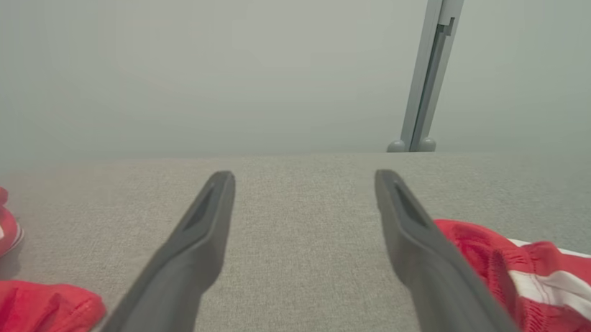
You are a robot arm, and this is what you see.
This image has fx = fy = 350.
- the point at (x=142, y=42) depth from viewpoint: 62 cm
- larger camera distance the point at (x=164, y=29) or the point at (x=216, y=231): the point at (x=164, y=29)
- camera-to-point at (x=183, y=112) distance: 69 cm
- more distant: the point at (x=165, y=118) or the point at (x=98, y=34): the point at (x=165, y=118)
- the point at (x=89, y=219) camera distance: 34 cm
